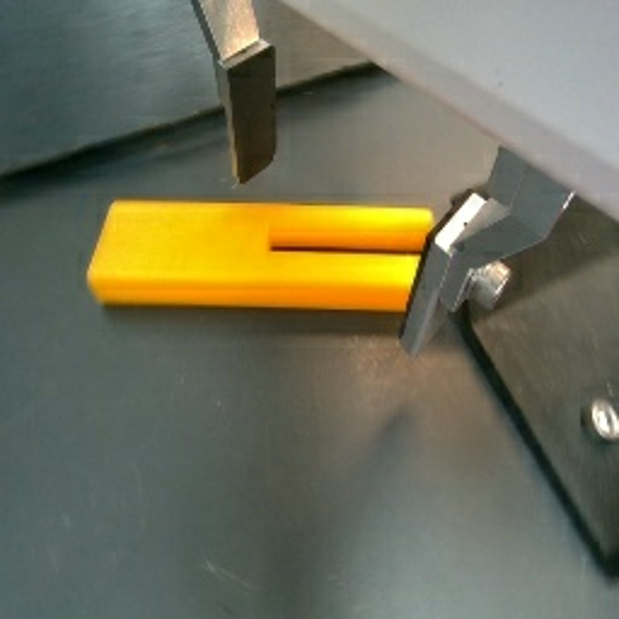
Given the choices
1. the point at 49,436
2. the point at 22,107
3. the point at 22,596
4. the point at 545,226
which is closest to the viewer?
the point at 545,226

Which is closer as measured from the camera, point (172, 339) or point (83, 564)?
point (83, 564)

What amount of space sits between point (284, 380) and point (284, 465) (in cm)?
2.6

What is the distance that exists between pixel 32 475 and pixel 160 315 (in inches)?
2.50

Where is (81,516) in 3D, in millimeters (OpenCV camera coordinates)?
(-76, 53, 129)

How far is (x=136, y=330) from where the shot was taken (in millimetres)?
163

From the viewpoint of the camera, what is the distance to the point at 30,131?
195 mm

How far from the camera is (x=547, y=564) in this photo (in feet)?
0.404

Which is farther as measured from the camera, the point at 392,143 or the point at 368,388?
the point at 392,143

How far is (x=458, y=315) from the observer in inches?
6.54

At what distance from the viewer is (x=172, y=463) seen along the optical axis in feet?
0.451

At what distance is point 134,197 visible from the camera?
0.199 m

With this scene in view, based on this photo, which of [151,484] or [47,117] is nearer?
[151,484]

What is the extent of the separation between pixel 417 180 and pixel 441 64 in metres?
0.147

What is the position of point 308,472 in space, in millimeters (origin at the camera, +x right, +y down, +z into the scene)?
(2, 43, 136)

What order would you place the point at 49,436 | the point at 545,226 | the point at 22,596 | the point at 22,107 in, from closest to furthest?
the point at 545,226 → the point at 22,596 → the point at 49,436 → the point at 22,107

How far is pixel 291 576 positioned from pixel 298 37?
0.702ft

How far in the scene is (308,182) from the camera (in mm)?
204

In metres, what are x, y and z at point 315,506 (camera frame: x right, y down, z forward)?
(0.005, 0.051, 0.131)

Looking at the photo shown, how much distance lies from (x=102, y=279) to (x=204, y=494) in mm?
80

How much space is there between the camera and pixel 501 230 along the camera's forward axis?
9.5 centimetres

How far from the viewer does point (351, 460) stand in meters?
0.138

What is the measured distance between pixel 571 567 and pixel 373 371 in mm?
81
